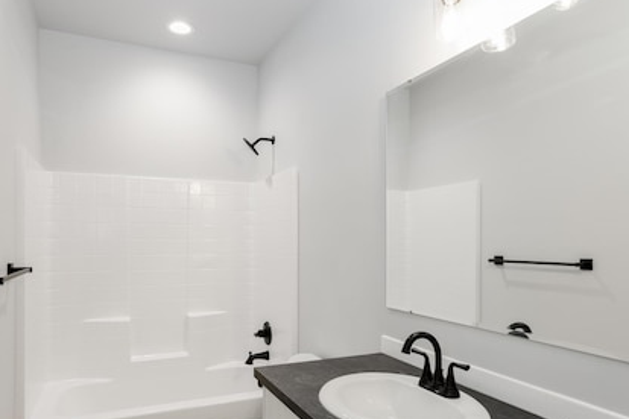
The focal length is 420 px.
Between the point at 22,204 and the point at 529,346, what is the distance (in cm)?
230

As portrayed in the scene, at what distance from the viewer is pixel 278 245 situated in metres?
2.85

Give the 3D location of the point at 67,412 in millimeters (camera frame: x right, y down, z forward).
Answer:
(-1508, 1238, 2387)

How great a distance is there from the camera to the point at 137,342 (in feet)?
9.35

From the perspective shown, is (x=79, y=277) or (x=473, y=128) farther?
(x=79, y=277)

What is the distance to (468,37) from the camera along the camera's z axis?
58.0 inches

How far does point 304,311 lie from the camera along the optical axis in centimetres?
247

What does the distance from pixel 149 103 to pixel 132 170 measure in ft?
1.63

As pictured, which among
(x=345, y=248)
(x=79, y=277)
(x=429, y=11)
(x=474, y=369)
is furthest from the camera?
(x=79, y=277)

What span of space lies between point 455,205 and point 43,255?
2553 millimetres

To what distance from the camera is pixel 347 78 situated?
2154 mm

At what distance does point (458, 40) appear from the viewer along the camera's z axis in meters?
1.51

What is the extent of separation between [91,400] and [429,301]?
2299 millimetres

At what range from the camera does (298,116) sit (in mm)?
2689

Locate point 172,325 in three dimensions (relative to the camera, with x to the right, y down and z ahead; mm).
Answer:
(-1044, 857, 2979)

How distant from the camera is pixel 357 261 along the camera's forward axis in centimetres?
199

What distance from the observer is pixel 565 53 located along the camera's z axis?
1186 mm

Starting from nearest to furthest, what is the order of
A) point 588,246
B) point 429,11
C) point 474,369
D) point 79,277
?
point 588,246 → point 474,369 → point 429,11 → point 79,277

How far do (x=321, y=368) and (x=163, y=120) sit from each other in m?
2.32

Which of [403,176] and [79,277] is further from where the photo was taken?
[79,277]

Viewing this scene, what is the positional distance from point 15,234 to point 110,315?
3.36ft

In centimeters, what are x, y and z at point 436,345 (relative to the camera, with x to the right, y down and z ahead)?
(36, 41, 126)
